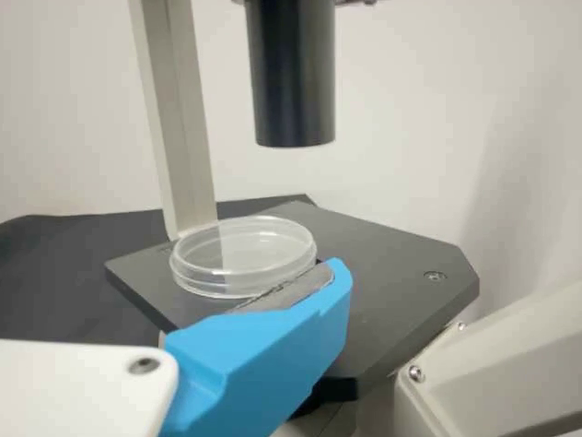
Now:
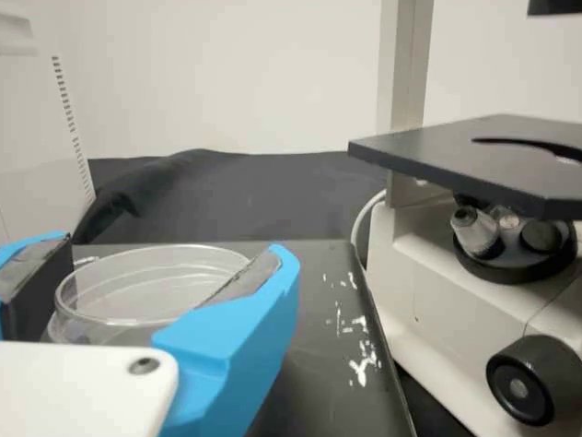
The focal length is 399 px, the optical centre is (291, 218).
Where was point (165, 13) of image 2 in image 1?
out of view
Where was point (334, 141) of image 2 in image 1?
hidden
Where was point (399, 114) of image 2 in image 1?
[185, 217]
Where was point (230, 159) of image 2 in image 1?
[68, 225]
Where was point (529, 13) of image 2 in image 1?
[256, 140]
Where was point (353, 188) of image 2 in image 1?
hidden
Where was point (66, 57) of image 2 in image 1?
out of view
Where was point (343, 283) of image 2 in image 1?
out of view
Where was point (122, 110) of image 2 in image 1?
out of view
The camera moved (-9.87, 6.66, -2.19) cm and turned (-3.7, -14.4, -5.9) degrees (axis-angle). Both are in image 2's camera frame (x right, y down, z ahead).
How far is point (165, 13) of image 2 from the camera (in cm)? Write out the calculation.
Match in image 1: out of view, so can't triangulate
Depth by eye ~ 99.3 cm
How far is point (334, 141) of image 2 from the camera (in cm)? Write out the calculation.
Match in image 1: hidden, so can't triangulate
Depth by eye ~ 107.3 cm
